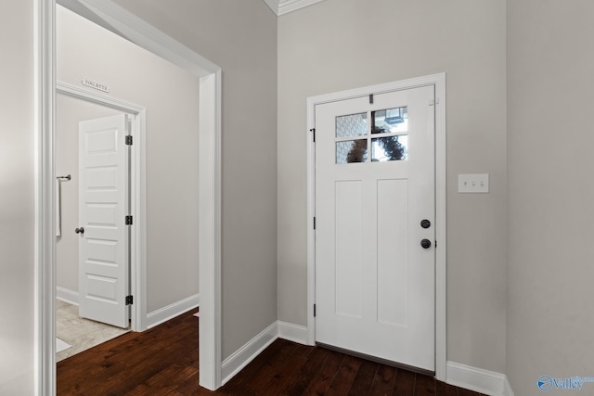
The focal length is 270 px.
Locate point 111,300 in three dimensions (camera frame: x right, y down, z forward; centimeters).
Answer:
(-185, 102, 275)

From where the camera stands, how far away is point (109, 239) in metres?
2.78

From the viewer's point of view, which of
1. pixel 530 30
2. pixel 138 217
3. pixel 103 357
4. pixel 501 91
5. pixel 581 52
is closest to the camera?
pixel 581 52

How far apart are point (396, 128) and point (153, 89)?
243 centimetres

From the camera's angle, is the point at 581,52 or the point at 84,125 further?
the point at 84,125

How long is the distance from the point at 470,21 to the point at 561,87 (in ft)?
3.76

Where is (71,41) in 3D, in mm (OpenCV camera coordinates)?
(-2049, -1428, 2500)

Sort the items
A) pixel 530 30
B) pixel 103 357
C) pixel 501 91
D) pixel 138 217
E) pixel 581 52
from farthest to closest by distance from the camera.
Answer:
1. pixel 138 217
2. pixel 103 357
3. pixel 501 91
4. pixel 530 30
5. pixel 581 52

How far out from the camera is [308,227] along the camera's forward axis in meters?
2.42

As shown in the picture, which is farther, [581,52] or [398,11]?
[398,11]

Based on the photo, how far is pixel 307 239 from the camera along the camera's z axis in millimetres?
2432

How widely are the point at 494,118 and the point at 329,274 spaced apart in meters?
1.65

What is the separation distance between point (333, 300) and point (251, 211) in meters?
1.02

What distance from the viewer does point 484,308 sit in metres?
1.82

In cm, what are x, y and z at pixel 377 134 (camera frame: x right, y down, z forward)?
(63, -51, 217)

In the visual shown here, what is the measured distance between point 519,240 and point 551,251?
459 millimetres

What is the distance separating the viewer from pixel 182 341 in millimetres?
2469

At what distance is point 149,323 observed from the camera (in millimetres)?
2740

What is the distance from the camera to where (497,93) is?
1797 millimetres

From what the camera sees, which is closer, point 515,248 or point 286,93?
point 515,248

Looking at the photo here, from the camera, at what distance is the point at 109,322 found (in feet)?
9.06

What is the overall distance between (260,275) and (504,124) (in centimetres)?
209

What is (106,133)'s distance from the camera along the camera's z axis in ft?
9.20
